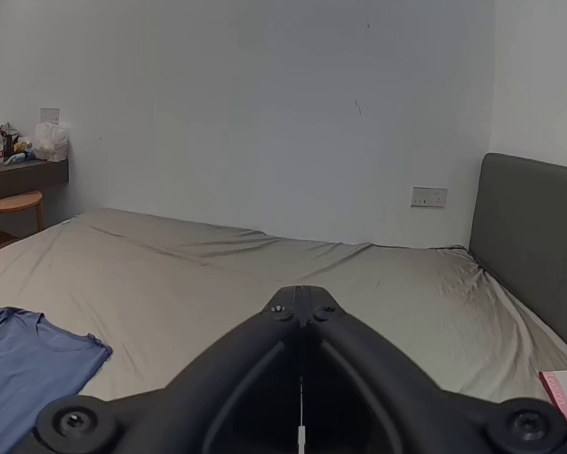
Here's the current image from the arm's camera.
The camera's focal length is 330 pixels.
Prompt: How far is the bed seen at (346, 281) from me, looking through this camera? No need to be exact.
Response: ~47 inches

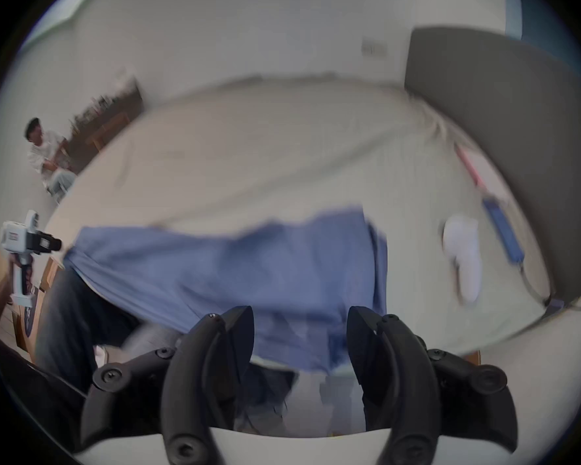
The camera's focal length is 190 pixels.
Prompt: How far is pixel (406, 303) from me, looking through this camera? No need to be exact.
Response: ~8 inches

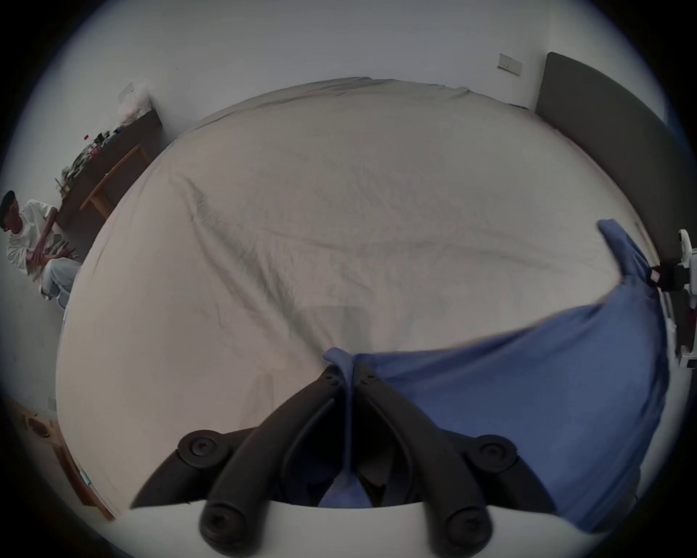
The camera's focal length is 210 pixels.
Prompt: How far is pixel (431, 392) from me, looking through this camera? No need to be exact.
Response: ~4 inches

